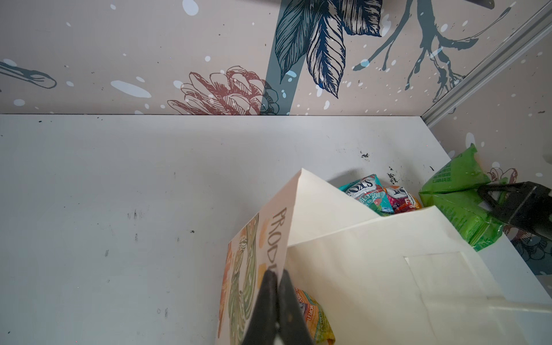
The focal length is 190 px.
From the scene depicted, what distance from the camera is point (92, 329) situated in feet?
0.835

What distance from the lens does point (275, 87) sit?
482 mm

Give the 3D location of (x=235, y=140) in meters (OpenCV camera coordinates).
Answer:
(-0.092, -0.062, 0.457)

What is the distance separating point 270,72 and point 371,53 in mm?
252

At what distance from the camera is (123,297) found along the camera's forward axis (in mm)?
277

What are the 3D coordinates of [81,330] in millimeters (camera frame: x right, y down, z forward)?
(-251, 197, 252)

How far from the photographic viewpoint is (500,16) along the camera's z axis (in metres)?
0.464

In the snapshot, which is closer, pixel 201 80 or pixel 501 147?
pixel 201 80

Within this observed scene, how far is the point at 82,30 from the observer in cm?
30.5

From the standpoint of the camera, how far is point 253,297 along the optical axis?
0.338ft

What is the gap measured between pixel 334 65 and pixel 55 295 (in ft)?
2.069

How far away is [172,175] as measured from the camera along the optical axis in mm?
380

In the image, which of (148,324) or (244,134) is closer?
(148,324)

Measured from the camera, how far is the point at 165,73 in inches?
15.29

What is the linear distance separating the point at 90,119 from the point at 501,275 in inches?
38.05

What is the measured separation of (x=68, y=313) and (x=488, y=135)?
101.9 centimetres

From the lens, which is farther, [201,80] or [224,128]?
[224,128]

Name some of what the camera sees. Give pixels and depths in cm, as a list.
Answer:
- orange packet (313, 316): 23.6 cm
